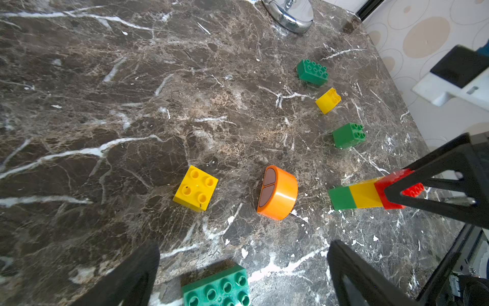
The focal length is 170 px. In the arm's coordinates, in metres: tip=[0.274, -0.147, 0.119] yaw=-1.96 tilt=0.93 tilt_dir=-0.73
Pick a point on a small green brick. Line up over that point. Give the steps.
Small green brick: pixel (223, 289)
Going straight down, the gripper lands at: (201, 239)
Gap right in the picture ≈ 0.019 m
Gap up in the picture ≈ -0.040 m
Picture right, in the arm's axes = (cos(yaw), sin(yaw)) = (cos(-1.96), sin(-1.96)) = (-0.379, -0.925)
Picture up, in the arm's axes = (-sin(yaw), cos(yaw)) = (0.925, -0.379)
Move = gap right × picture right + gap up × picture up = 0.019 × (-0.379, -0.925) + (-0.040) × (0.925, -0.379) = (-0.044, -0.002) m
Goal = tip + move = (0.274, -0.147) + (-0.044, -0.002) = (0.230, -0.149) m
Distance to move = √((-0.044)² + (-0.002)²) = 0.044 m
Lined up before moving (within 0.02 m)? 0.044 ≥ 0.02, so no
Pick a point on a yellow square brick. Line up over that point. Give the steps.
Yellow square brick: pixel (364, 192)
Going straight down, the gripper lands at: (201, 239)
Gap right in the picture ≈ 0.204 m
Gap up in the picture ≈ 0.052 m
Picture right, in the arm's axes = (cos(yaw), sin(yaw)) = (cos(-1.96), sin(-1.96)) = (-0.379, -0.925)
Picture up, in the arm's axes = (-sin(yaw), cos(yaw)) = (0.925, -0.379)
Move = gap right × picture right + gap up × picture up = 0.204 × (-0.379, -0.925) + 0.052 × (0.925, -0.379) = (-0.029, -0.208) m
Goal = tip + move = (0.274, -0.147) + (-0.029, -0.208) = (0.245, -0.355) m
Distance to move = √((-0.029)² + (-0.208)²) = 0.210 m
Lined up before moving (within 0.02 m)? 0.210 ≥ 0.02, so no
